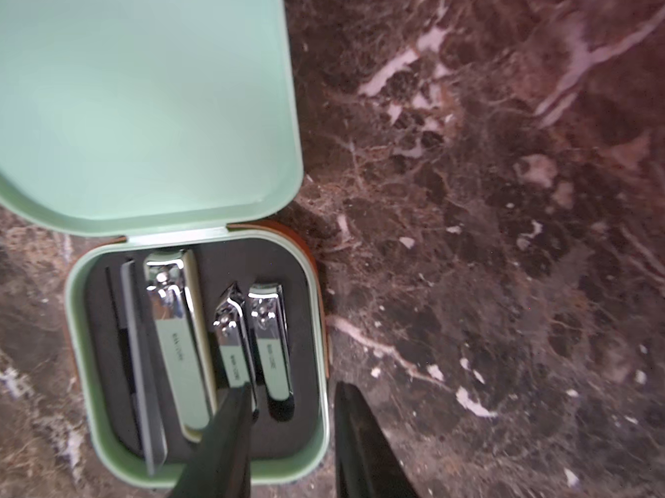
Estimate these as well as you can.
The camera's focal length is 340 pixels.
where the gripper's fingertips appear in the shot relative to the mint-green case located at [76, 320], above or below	below
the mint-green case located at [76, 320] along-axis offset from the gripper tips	1.8 inches
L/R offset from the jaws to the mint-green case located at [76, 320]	left by 3.6 inches
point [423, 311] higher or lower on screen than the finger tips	higher
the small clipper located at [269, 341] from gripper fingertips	1.9 inches
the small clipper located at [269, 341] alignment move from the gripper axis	left by 0.3 inches; down by 0.8 inches
